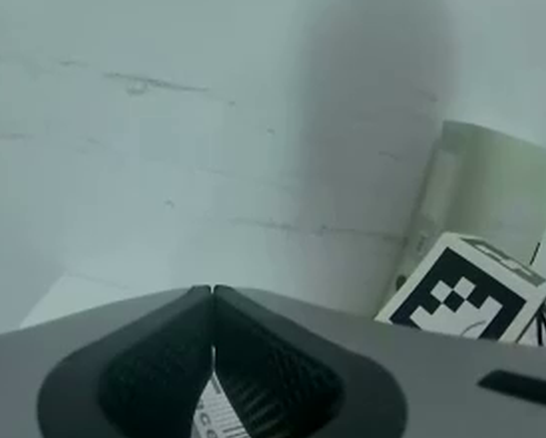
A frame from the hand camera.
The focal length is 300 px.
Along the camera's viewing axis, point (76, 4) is 25cm out.
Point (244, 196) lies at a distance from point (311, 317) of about 29cm.
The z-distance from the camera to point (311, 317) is 10cm.
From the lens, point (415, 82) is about 37cm away.
